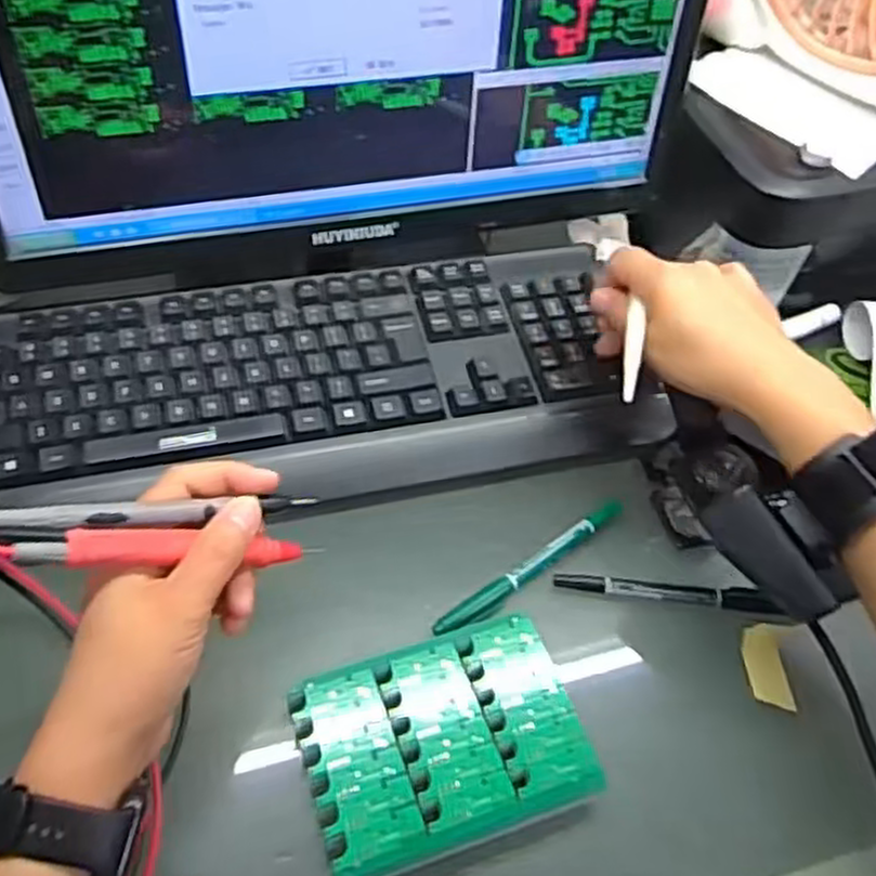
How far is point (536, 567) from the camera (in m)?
0.454
